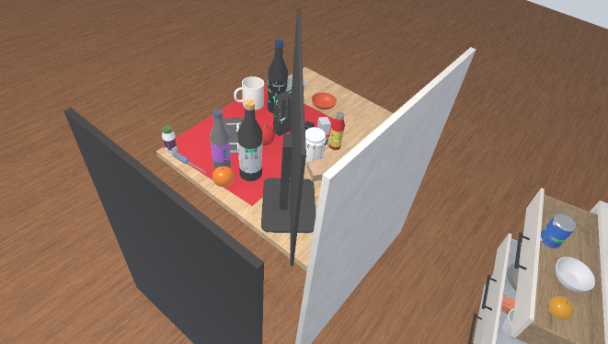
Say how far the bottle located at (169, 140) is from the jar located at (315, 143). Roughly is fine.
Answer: About 49 centimeters, straight-line.
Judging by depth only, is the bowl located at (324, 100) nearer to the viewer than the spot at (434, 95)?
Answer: No.
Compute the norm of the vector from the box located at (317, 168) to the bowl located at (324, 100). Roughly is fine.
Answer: They're about 44 centimeters apart.
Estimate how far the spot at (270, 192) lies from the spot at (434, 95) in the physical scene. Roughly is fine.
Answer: Somewhere around 61 centimeters.
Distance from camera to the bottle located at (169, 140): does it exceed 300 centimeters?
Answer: No.
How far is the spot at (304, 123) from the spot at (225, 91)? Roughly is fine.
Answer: Close to 215 centimeters.
